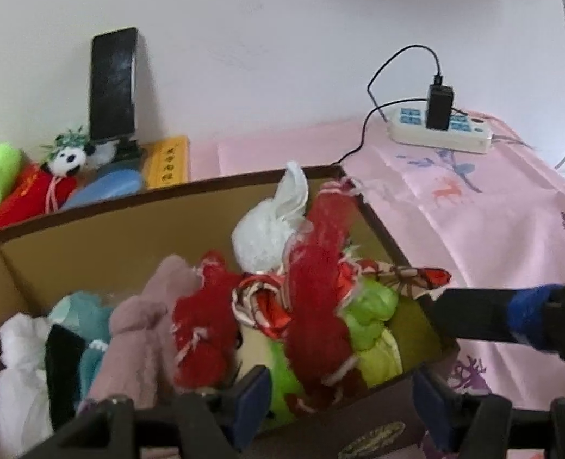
straight-line distance the stand at 127,150 to the pink plush at 137,344: 0.44 m
depth reading for the stand at 127,150: 0.58 m
the point at 462,323 camera range: 0.13 m
lens-to-patterned scarf at 262,301 distance: 0.23 m
camera range to the pink plush at 137,344: 0.21 m
the point at 531,93 distance to camera: 0.70 m
line length the point at 321,240 to the patterned scarf at 262,301: 0.06 m
